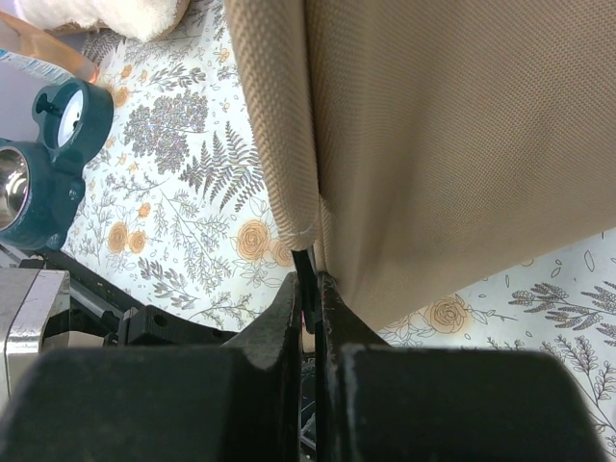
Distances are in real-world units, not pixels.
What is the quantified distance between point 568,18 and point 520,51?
1.5 cm

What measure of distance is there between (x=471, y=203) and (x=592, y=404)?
155 millimetres

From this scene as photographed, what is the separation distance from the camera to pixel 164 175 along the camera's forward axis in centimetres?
44.7

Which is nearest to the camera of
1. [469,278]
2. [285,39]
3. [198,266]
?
[285,39]

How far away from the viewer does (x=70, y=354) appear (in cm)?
3.3

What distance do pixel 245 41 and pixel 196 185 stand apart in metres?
0.359

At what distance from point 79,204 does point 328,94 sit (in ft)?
1.793

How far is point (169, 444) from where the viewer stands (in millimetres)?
29

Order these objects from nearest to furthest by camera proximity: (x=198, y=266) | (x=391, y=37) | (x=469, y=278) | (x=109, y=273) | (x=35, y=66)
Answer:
(x=391, y=37) < (x=469, y=278) < (x=198, y=266) < (x=109, y=273) < (x=35, y=66)

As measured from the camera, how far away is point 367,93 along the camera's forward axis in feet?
0.357

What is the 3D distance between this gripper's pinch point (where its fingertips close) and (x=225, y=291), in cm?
23.9

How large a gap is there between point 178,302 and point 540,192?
0.348 metres

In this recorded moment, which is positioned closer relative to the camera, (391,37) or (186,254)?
(391,37)

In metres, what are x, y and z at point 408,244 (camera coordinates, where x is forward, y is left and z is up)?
(0.190, -0.049, -0.005)

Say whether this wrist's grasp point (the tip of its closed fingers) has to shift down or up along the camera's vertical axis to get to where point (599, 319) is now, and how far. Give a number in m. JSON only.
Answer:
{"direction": "down", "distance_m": 0.031}

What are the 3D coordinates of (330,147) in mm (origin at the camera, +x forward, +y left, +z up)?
(108, -5, 25)

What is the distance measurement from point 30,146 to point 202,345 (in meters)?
0.502

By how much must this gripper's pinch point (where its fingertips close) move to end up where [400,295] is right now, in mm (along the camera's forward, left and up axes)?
(70, -53, -15)

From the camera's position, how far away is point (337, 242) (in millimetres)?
137

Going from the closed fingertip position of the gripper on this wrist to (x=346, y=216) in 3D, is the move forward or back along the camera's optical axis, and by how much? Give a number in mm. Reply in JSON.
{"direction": "back", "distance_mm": 18}

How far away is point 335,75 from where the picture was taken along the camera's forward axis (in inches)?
3.71

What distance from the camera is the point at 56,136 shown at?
555 millimetres

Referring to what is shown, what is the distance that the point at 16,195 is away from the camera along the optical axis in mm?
532

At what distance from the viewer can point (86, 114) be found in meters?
0.501

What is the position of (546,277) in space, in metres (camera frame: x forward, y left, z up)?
(0.241, -0.152, -0.028)

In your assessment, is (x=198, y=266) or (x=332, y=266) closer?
(x=332, y=266)

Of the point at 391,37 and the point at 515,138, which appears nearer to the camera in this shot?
the point at 391,37
